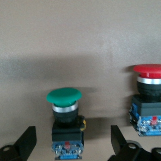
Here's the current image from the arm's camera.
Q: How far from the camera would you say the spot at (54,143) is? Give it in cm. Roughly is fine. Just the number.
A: 14
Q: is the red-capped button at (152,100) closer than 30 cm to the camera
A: Yep.
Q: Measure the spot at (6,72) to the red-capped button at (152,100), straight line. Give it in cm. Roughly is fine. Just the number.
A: 17
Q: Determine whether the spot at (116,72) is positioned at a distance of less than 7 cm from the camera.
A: Nope.
